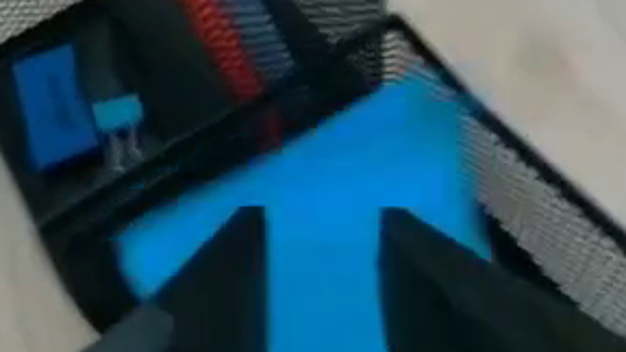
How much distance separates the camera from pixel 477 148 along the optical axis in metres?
0.172

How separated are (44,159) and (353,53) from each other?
0.103 meters

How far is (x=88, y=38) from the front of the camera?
0.796 ft

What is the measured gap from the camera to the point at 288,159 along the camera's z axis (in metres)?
0.170

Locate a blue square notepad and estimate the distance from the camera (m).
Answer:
[301, 242], 0.162 m

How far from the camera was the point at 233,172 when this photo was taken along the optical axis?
0.560 ft

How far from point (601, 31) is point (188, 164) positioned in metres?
0.151

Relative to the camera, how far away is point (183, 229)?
166 mm

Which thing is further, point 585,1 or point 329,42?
point 585,1

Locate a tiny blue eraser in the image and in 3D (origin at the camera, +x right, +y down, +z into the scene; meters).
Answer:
(51,105), at (-0.085, -0.023, 0.224)

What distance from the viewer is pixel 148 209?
16.7 cm

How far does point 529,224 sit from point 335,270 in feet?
0.159

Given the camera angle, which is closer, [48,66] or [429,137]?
[429,137]

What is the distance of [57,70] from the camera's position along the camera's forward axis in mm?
231

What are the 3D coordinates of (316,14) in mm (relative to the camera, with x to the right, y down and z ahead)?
(0, -39, 167)

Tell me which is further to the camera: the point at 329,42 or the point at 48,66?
the point at 48,66

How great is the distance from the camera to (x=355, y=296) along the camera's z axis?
0.518 ft

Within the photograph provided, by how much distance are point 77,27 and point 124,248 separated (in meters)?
0.114

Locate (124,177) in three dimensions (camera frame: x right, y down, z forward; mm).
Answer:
(-43, 0, 160)
